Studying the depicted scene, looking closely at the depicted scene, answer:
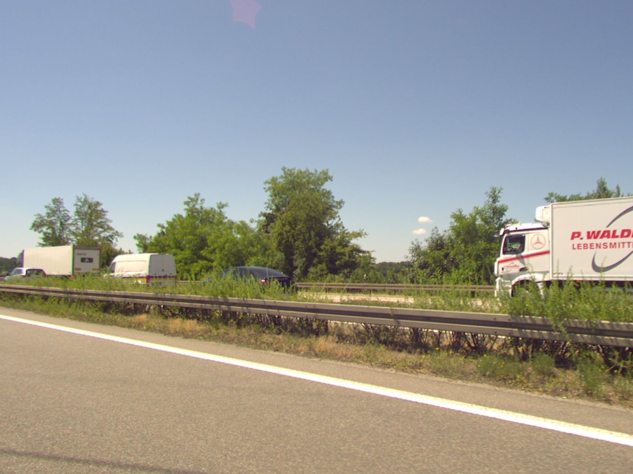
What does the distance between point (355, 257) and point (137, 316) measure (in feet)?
94.2

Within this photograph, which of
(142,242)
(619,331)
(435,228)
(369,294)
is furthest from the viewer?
(142,242)

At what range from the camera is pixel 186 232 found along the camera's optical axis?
185 ft

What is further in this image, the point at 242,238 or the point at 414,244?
the point at 242,238

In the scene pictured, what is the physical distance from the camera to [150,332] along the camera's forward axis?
41.4ft

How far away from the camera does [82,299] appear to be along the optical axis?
59.6 feet

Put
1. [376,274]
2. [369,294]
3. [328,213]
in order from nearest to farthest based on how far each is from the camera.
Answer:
[369,294] < [376,274] < [328,213]

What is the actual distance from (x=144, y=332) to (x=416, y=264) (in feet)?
81.7

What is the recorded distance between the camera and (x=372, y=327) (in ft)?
30.7

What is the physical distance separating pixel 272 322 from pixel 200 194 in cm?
4780

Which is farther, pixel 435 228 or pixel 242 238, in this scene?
pixel 242 238

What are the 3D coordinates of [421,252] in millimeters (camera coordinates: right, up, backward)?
(7006, -984, -34355)

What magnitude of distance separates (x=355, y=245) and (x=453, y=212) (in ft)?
34.0

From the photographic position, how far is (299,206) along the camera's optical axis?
4553 centimetres

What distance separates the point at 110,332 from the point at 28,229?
80.9 meters

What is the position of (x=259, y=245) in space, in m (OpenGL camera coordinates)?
(-4.99, -0.78, -47.16)

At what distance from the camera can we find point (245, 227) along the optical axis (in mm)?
50799

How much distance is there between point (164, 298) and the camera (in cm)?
1411

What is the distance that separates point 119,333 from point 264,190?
147ft

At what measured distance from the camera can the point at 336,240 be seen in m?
42.7

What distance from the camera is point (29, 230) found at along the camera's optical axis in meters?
83.2

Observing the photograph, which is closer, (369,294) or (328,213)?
(369,294)

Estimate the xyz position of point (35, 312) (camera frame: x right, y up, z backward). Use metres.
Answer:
(-9.46, -2.51, -18.41)
